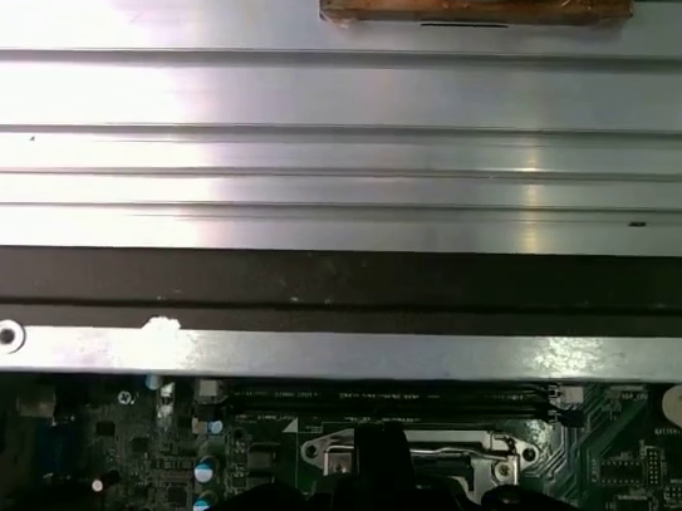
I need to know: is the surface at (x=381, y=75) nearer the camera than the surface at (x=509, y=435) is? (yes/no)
No.
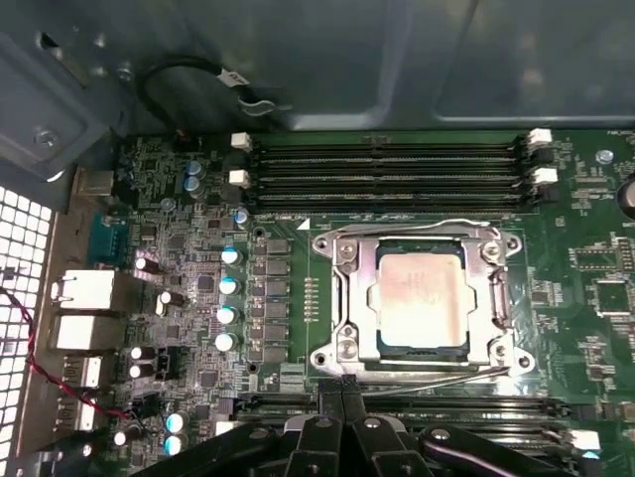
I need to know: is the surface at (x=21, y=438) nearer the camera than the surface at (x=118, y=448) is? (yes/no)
Yes.
